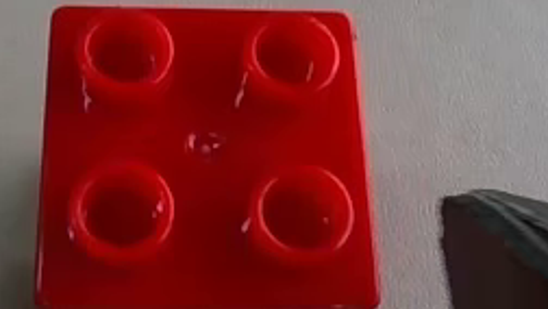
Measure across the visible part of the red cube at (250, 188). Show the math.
True span ≈ 3.1 cm
Endpoints: (42, 188), (368, 188)
Apparent span = 368 - 42 = 326 px
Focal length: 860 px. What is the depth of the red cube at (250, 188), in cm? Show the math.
Distance = focal length · true span / apparent span = 860 · 3.1 / 326 = 8.2 cm
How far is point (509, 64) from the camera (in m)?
0.117
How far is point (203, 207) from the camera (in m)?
0.078
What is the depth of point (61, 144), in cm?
8.6
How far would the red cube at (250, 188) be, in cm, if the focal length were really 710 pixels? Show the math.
Distance = focal length · true span / apparent span = 710 · 3.1 / 326 = 6.8 cm
